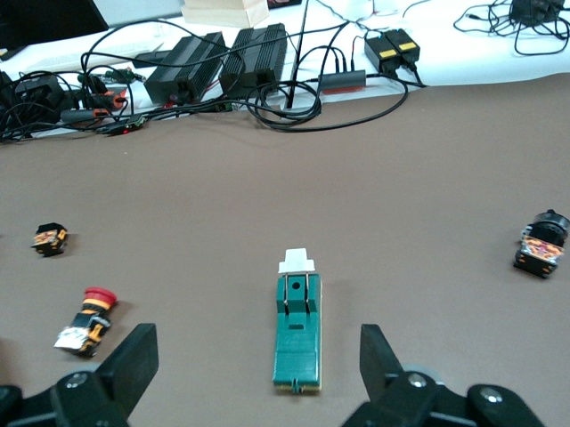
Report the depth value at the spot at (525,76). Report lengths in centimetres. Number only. 61.2
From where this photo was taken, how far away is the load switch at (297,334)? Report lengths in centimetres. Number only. 34.2
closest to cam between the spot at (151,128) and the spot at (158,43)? spot at (151,128)
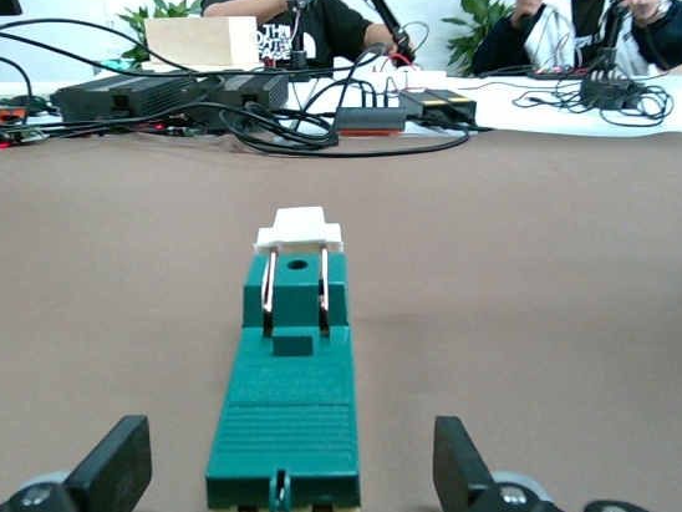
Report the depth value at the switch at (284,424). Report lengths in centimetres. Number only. 14.7
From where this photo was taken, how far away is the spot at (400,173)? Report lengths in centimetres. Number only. 47.3
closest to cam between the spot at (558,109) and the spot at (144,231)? spot at (144,231)
